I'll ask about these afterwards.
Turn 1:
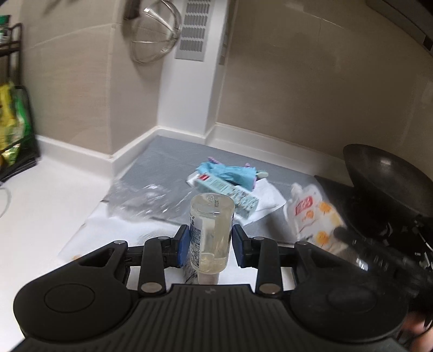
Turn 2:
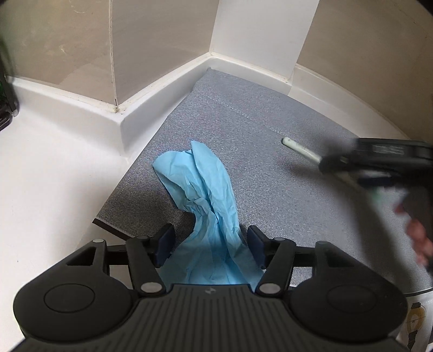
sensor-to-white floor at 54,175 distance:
18 cm
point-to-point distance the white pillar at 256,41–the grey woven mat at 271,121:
14 cm
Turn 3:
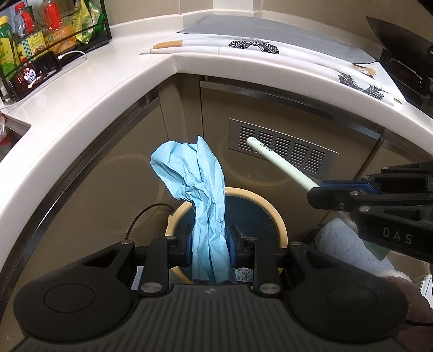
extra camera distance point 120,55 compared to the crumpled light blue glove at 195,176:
19 cm
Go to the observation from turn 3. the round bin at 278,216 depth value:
47 cm
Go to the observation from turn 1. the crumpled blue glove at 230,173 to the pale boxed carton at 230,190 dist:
5 cm
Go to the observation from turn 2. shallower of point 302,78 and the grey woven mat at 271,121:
The grey woven mat at 271,121
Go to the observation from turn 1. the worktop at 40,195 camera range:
33 cm
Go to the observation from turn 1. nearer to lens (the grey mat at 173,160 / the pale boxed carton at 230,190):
The pale boxed carton
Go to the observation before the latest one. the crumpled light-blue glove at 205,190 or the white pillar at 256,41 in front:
The crumpled light-blue glove
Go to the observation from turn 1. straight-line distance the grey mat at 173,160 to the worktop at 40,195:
35 cm
